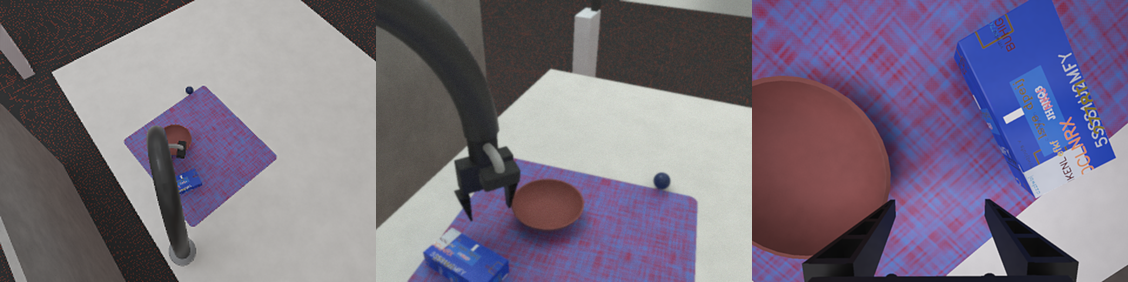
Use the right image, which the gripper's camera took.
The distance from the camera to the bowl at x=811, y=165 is 14.4 cm.
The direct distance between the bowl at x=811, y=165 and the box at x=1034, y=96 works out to 17.9 cm.
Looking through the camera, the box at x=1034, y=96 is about 11.0 cm away.
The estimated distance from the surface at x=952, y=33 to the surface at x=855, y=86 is 8.7 cm.
